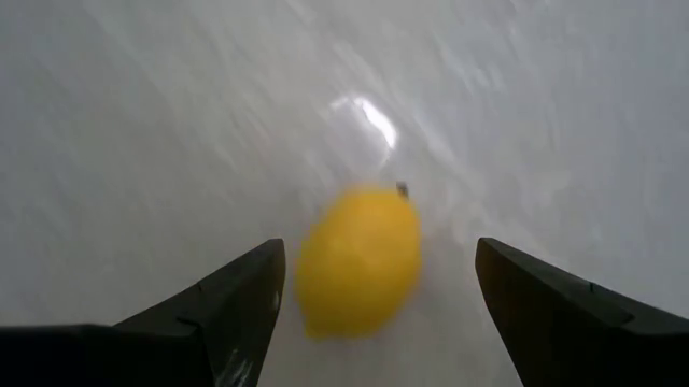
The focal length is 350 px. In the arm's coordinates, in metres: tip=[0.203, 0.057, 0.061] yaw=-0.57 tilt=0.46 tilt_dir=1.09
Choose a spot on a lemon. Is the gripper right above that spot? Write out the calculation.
Lemon: at (357, 259)
Where the gripper would land: (378, 248)
Offset right in the picture ~ -0.009 m
Offset up in the picture ~ -0.005 m
Picture right, in the arm's axes = (cos(yaw), sin(yaw)) = (cos(-0.57), sin(-0.57)) = (0.842, -0.540)
Picture up, in the arm's axes = (-sin(yaw), cos(yaw)) = (0.540, 0.842)
Move = offset right * picture right + offset up * picture up = -0.009 * (0.842, -0.540) + (-0.005) * (0.540, 0.842) = (-0.010, 0.001) m
New position = tip + move = (0.203, 0.057) + (-0.010, 0.001) = (0.193, 0.058) m
Distance to move = sqrt((-0.010)**2 + 0.001**2) = 0.010 m
Lined up (within 0.02 m)? 0.010 < 0.02, so yes
